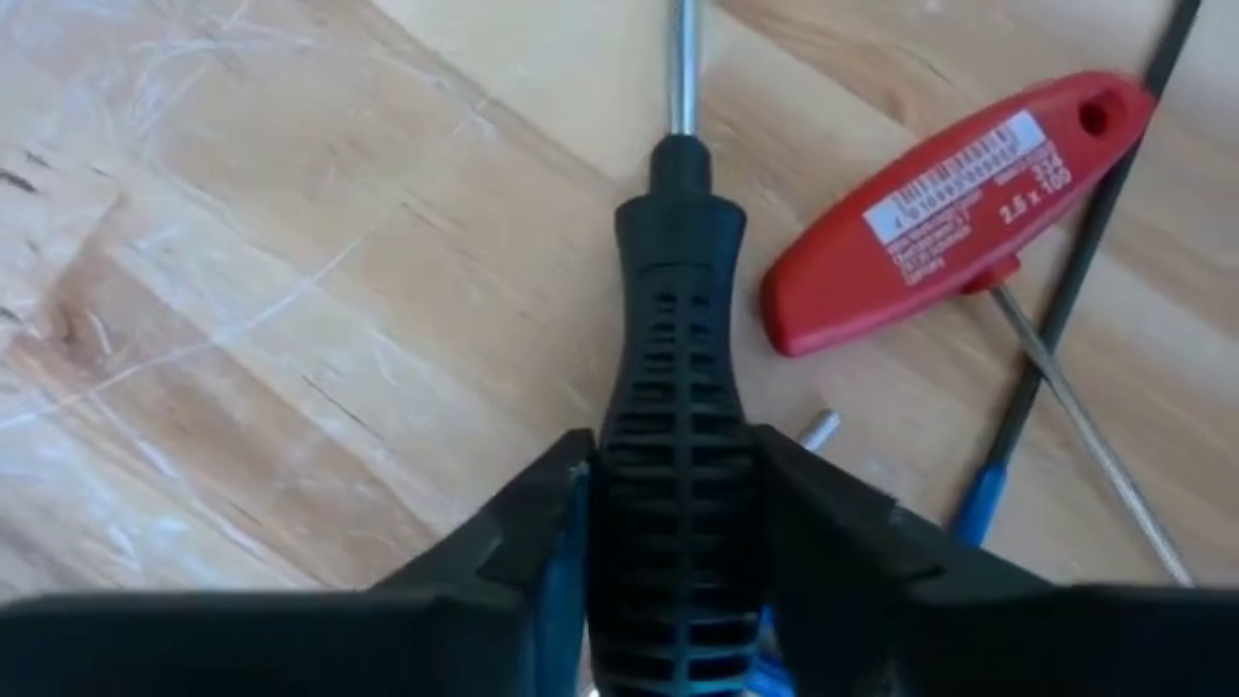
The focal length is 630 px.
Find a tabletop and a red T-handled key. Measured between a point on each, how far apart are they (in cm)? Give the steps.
Tabletop: pixel (231, 291), depth: about 11.8 cm
Red T-handled key: pixel (937, 213), depth: about 10.6 cm
Offset in the image plane: about 12.8 cm
Depth offset = 11.8 - 10.6 = 1.2 cm
Total distance = sqrt(offset in the image plane^2 + depth offset^2) = sqrt(12.8^2 + 1.2^2) = 12.9 cm
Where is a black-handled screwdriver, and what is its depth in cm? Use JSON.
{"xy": [674, 368], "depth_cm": 9.7}
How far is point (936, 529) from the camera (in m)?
0.068
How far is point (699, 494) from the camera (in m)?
0.090
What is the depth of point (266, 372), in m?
0.118
